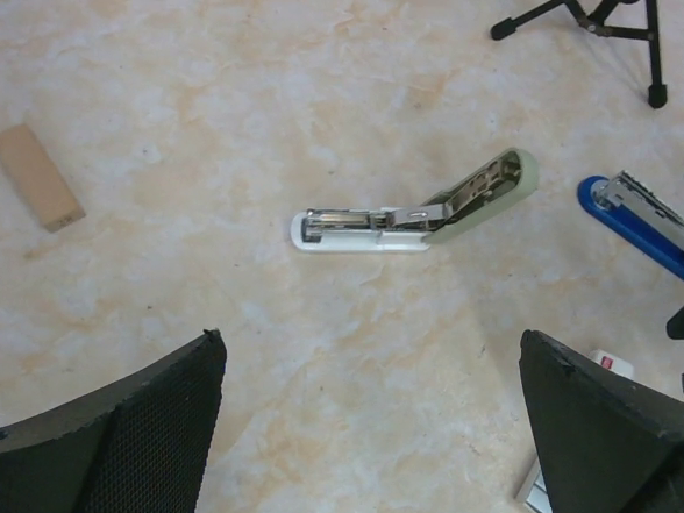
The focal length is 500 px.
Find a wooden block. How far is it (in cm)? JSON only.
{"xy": [30, 169], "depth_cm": 33.4}
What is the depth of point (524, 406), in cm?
36.5
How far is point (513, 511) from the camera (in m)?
0.34
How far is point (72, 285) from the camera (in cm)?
33.1
